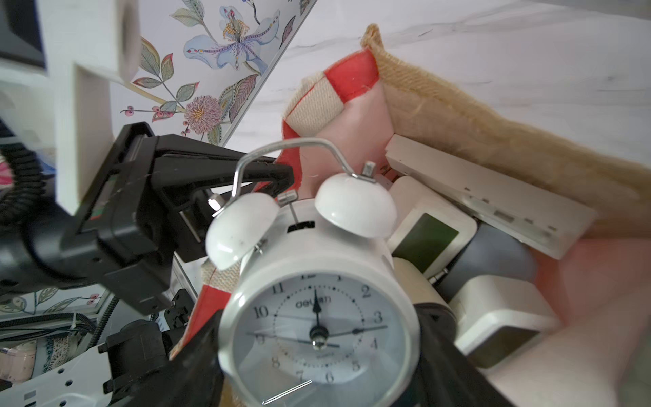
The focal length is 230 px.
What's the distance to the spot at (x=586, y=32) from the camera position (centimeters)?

The depth is 28.5 cm.

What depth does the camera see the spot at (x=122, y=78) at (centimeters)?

Roughly 8.2 cm from the viewpoint.

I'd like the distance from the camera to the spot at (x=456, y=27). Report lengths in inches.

Roughly 14.0 in.

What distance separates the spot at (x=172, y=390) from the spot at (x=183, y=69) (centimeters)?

Somewhere around 56.9 cm.

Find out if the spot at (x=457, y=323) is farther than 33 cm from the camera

no

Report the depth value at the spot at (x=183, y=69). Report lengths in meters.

Looks like 0.481 m.

